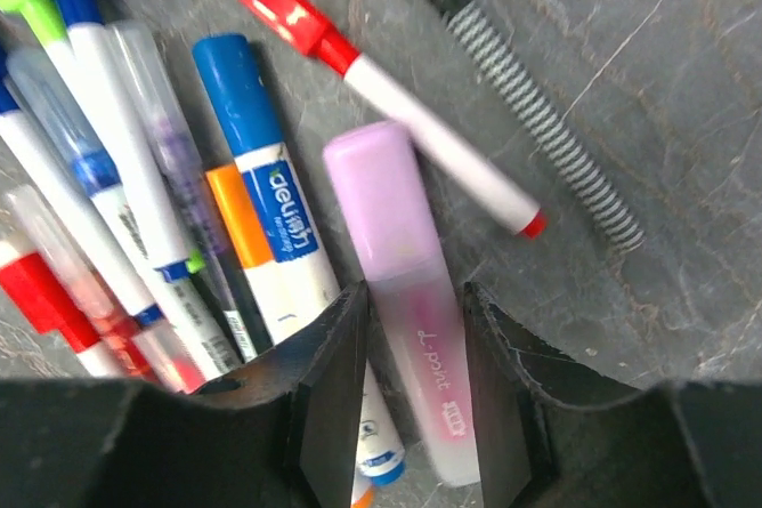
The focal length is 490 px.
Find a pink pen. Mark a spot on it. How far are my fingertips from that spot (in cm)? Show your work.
Where the fingertips would meet: pixel (415, 292), depth: about 15.0 cm
Pink pen: pixel (371, 161), depth: about 13.0 cm
Ahead = object depth - fingertip depth = 13.0 - 15.0 = -2.0 cm
Right of the fingertips: about -1.1 cm
Down from the fingertips: about -3.7 cm
Total distance = sqrt(ahead^2 + right^2 + down^2) = sqrt((-2.0)^2 + (-1.1)^2 + (-3.7)^2) = 4.3 cm
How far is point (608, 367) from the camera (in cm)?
16.4
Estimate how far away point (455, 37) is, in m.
0.140
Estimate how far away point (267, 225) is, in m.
0.139
